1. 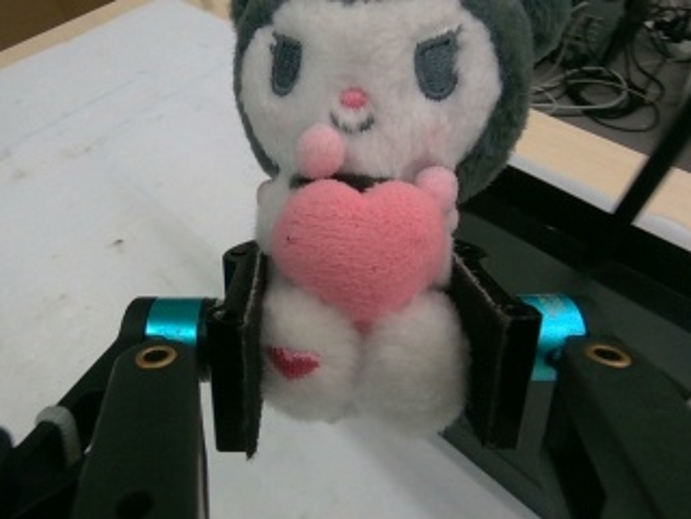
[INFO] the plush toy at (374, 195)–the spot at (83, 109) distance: 16.5 in.
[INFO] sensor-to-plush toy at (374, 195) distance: 3.2 in.
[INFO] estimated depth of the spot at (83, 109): 15.8 in.
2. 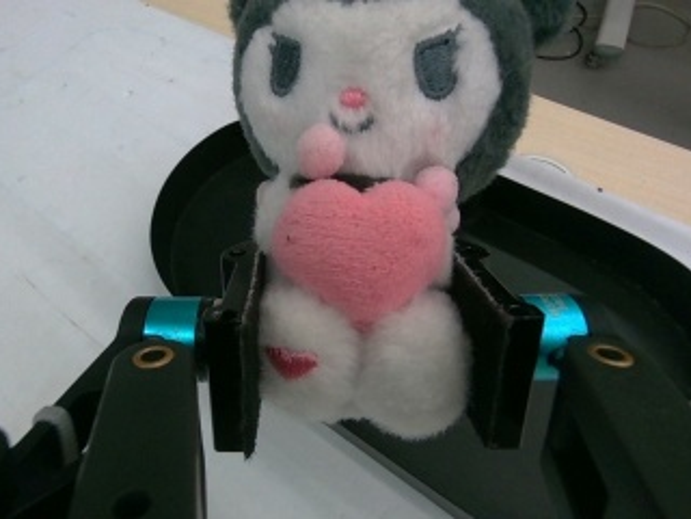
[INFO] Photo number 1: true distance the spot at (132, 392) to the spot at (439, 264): 2.2 in.
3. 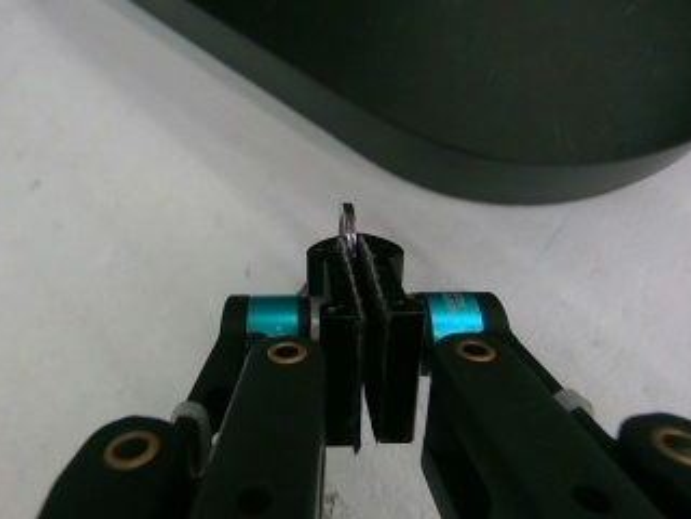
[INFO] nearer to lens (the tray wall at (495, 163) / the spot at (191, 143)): The tray wall at (495, 163).
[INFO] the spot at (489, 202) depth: 5.7 in.
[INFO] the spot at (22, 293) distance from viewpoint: 5.8 in.
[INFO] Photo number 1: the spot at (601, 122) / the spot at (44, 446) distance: 63.2 in.
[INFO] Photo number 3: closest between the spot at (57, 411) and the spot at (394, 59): The spot at (57, 411).
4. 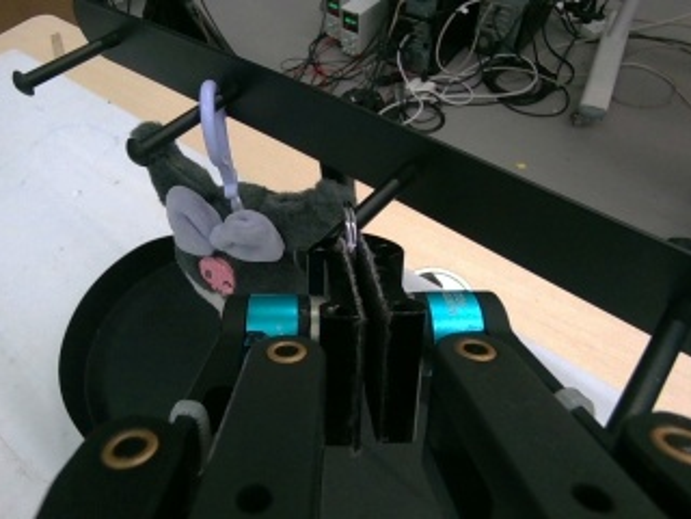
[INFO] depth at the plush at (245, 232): 6.5 in.
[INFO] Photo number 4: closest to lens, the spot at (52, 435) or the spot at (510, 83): The spot at (52, 435).
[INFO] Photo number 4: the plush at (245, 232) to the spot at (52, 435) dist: 8.1 in.
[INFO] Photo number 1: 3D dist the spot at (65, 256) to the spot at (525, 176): 11.9 in.
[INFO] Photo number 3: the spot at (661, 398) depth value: 5.2 in.
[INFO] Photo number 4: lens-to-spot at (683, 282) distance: 3.9 in.
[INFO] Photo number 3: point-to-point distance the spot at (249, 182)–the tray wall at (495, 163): 3.0 in.
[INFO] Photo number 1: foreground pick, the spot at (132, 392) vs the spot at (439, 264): The spot at (132, 392).
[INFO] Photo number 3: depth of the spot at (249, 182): 6.0 in.
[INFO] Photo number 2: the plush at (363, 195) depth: 3.2 in.
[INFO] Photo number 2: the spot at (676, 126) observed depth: 48.9 in.
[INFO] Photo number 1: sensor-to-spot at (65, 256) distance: 11.8 in.
